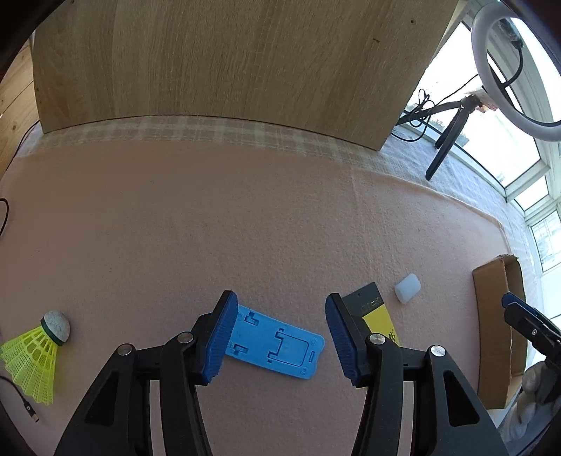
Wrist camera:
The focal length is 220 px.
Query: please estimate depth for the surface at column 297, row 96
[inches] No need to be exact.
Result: The surface at column 297, row 96 sits about 8 in away.
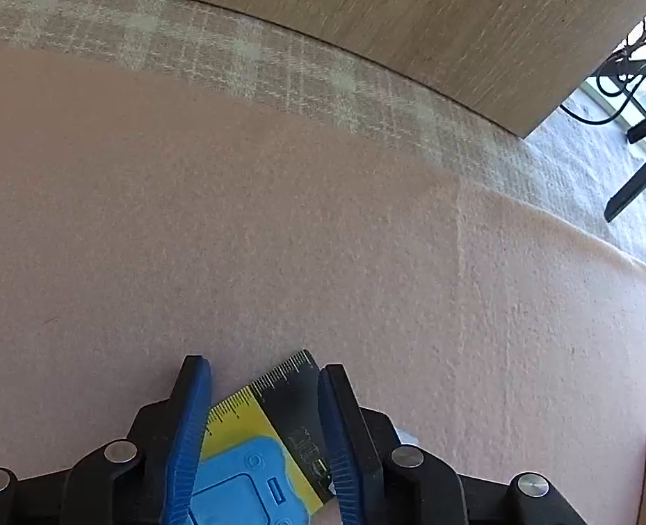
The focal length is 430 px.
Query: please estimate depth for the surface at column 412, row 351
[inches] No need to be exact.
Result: The surface at column 412, row 351 sits about 6 in away.
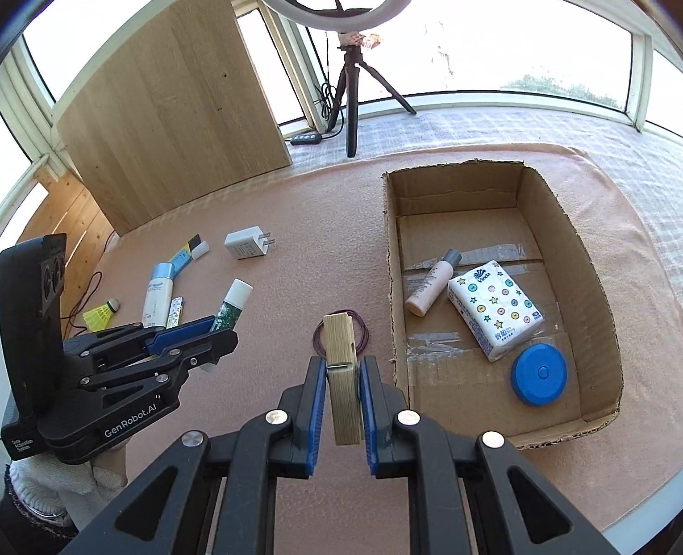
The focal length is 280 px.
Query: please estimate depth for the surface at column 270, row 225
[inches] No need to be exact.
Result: The surface at column 270, row 225 sits about 15 in away.
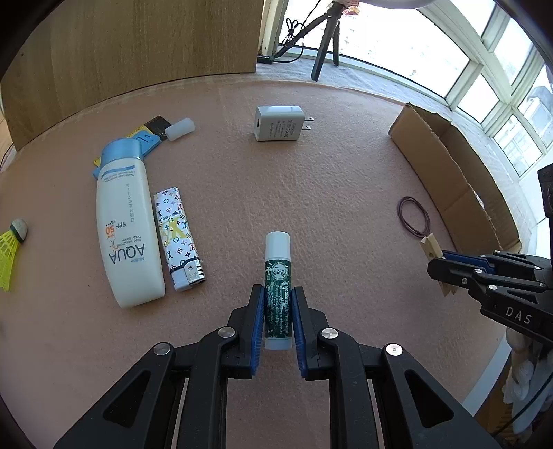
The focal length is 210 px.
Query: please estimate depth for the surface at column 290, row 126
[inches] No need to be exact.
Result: The surface at column 290, row 126 sits about 8 in away.
